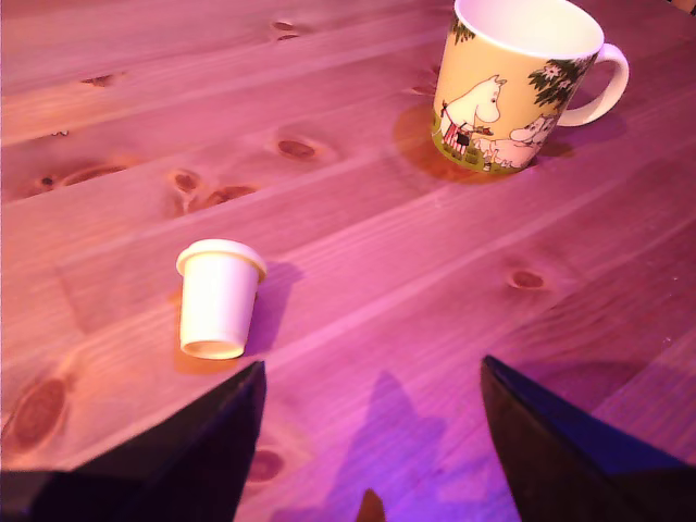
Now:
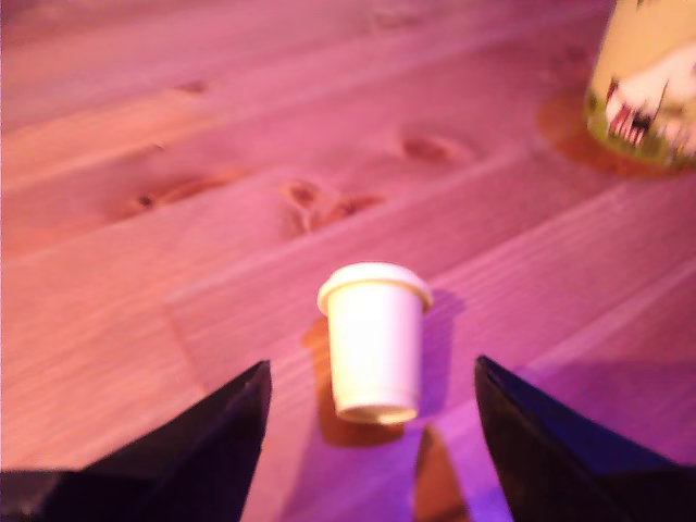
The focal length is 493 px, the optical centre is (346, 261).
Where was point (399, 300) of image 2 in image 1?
[235, 268]
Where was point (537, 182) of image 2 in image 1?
[381, 181]
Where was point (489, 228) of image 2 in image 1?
[335, 217]
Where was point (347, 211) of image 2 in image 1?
[222, 198]
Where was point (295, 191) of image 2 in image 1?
[180, 179]
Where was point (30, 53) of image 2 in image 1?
out of view
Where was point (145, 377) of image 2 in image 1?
[36, 323]
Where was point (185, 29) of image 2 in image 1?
[99, 24]
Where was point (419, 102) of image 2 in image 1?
[299, 107]
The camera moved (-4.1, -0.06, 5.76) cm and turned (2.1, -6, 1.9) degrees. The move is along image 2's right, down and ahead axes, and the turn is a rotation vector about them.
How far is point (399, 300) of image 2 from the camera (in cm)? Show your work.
Same point in image 1: (235, 268)
Lens distortion: small
With the camera's turn undone = (235, 268) rotated by (-2.1, 6, -1.9) degrees = (289, 289)
Parallax in x = 289 - 399 = -110 px
Pixels from centre = 289 - 346 = -57 px
Depth = (focal length · move right - pixels from centre · move ahead) / parallax = (493 · (-4.1) - (-57) · 5.76) / (-110) = (-2021.3 - (-328.32)) / (-110) = -1692.98 / (-110) = 15.4 cm
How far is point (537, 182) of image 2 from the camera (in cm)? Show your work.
Same point in image 1: (381, 181)
Lens distortion: small
With the camera's turn undone = (381, 181) rotated by (-2.1, 6, -1.9) degrees = (431, 197)
Parallax in x = 431 - 537 = -106 px
Pixels from centre = 431 - 346 = 85 px
Depth = (focal length · move right - pixels from centre · move ahead) / parallax = (493 · (-4.1) - 85 · 5.76) / (-106) = (-2021.3 - 489.6) / (-106) = -2510.9 / (-106) = 23.7 cm
